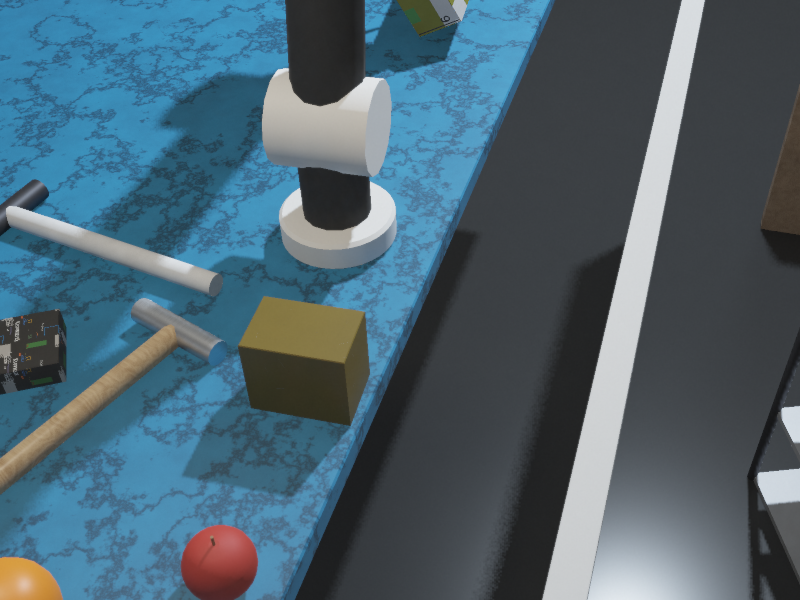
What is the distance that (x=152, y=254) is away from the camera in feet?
3.404

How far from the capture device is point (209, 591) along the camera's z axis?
0.730 metres

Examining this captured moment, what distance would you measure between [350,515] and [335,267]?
2.713ft

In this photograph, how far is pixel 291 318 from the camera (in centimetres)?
87.2

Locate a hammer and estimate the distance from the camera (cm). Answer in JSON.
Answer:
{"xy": [99, 243], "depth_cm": 105.7}

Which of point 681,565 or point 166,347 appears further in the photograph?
point 681,565

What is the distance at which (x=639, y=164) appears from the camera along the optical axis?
2508 millimetres

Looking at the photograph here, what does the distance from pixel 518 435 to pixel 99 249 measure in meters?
1.039

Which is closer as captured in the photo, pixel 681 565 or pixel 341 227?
pixel 341 227

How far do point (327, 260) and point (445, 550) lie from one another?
82.8 cm

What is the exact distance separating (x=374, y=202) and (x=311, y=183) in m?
0.095

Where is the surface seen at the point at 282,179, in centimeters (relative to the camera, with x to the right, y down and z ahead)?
(-14.3, -14.7, 117.3)

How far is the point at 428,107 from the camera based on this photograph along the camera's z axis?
128.0 centimetres

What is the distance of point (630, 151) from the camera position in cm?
255.1

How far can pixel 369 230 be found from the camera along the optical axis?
40.95 inches

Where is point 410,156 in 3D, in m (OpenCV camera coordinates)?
(0.013, -0.179, 1.199)

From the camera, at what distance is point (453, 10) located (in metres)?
1.340

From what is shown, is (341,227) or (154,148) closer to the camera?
(341,227)
